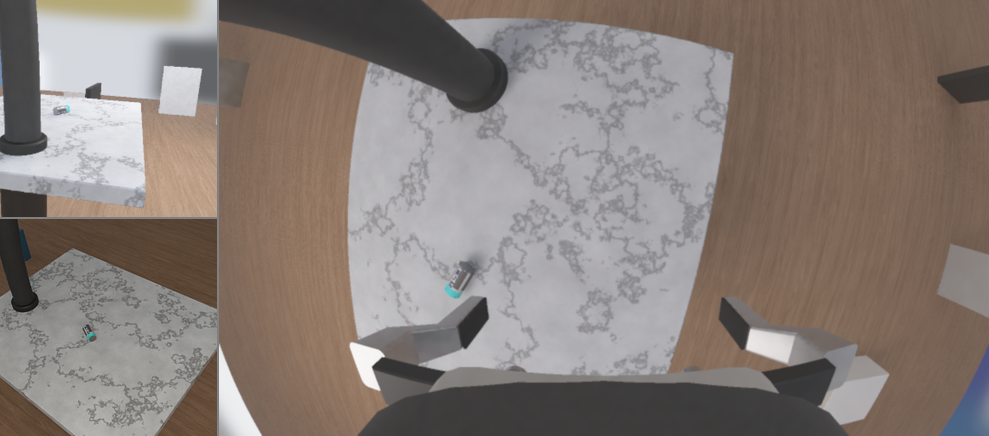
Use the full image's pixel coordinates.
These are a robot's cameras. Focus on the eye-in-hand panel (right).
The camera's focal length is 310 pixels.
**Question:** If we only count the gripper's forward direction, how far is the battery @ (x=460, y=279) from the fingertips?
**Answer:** approximately 26.5 cm

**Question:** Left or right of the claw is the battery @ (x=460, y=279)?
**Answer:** left

